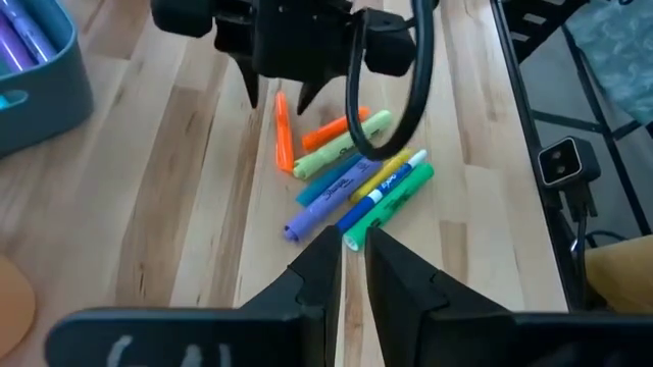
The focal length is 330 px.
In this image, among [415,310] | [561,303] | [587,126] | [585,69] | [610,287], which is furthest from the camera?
[585,69]

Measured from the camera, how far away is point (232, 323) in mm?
34

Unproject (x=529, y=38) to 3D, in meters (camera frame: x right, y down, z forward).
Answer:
(0.424, -0.313, 0.691)

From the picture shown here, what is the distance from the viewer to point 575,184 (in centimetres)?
34.3

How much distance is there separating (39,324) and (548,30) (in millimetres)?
886

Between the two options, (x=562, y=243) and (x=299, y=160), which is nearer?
(x=299, y=160)

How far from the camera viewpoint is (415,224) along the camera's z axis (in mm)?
317

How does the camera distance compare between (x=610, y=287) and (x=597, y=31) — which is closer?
(x=610, y=287)

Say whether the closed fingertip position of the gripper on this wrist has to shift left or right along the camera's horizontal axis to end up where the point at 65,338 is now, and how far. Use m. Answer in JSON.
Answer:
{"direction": "left", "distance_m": 0.038}

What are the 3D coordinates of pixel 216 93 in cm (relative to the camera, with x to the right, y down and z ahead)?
(-10.9, -9.1, 32.2)

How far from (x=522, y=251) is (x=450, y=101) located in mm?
189

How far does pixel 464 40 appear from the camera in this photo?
46.1 cm

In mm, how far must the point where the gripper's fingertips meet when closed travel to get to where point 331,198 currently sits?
181

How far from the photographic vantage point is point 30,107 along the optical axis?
22.3 cm

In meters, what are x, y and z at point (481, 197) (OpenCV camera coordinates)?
(0.163, 0.012, 0.351)

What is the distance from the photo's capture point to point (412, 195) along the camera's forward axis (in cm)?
31.8

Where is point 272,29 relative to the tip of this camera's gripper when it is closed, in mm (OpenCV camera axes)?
(-40, -105, 71)

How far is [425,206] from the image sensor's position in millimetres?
329

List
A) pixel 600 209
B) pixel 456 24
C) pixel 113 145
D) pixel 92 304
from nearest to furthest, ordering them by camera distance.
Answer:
pixel 92 304 → pixel 113 145 → pixel 456 24 → pixel 600 209

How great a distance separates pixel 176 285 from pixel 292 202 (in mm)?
113

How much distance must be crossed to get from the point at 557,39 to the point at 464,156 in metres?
2.442

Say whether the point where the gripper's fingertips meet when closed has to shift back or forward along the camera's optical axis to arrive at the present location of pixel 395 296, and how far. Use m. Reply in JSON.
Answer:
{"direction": "back", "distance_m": 0.033}

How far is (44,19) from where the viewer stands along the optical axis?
0.931 ft

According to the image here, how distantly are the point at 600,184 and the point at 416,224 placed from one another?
1895 mm

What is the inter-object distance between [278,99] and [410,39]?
5.61 inches

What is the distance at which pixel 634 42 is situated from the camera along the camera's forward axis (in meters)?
1.849
